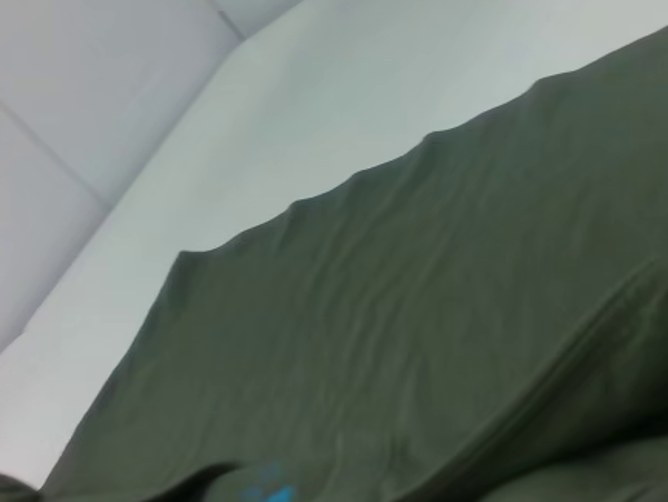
closer one? point 392,465 / point 320,133 -> Pretty sure it's point 392,465.
how far away is point 463,56 from the camera in this shot -> 693 mm or so.
Please report the distance between the lens and the shirt at 463,326. -> Depth: 421 mm.
Do you think point 19,155 or point 522,36 is closer to the camera? -> Point 522,36 is closer.
Say which is nearer to the lens: point 318,295 or point 213,6. -> I'd say point 318,295.
